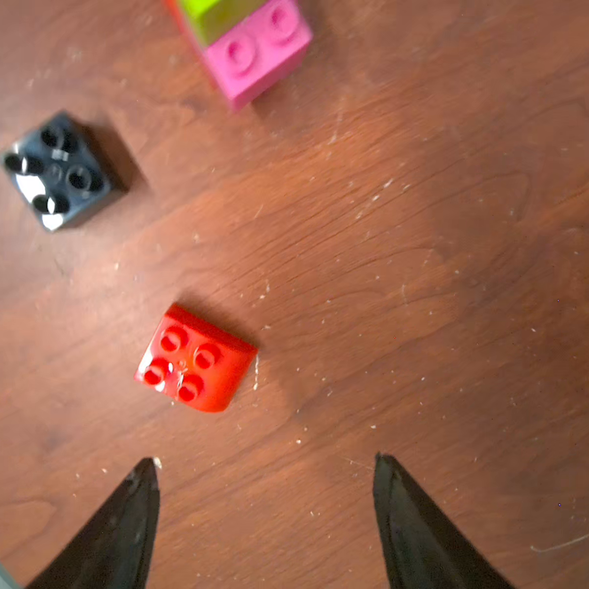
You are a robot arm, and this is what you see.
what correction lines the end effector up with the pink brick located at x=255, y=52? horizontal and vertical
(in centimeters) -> 0.6cm to the left, 10.4cm up
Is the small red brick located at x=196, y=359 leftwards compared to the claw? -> yes
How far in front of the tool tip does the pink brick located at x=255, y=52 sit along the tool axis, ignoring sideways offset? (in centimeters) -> 6.5cm
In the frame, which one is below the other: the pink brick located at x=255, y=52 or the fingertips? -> the fingertips
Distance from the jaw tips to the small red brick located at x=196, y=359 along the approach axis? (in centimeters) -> 5.6cm
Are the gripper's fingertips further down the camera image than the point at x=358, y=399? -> yes
